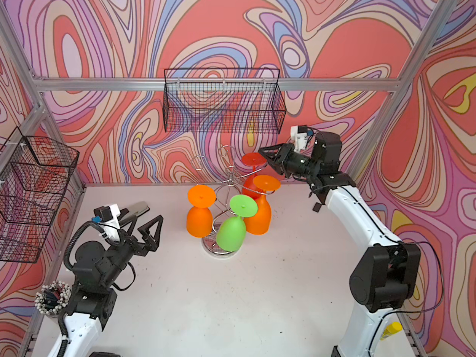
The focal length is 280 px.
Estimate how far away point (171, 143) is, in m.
1.13
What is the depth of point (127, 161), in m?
1.19
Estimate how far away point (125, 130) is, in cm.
108.4
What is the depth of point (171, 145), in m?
1.13
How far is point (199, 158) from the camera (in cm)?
119.4
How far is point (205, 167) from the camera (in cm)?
122.7
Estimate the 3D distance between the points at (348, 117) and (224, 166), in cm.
50.8
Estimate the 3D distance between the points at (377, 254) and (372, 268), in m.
0.03
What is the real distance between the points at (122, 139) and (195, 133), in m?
0.29
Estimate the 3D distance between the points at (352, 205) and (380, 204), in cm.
57.5
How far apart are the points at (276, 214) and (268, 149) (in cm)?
38.5
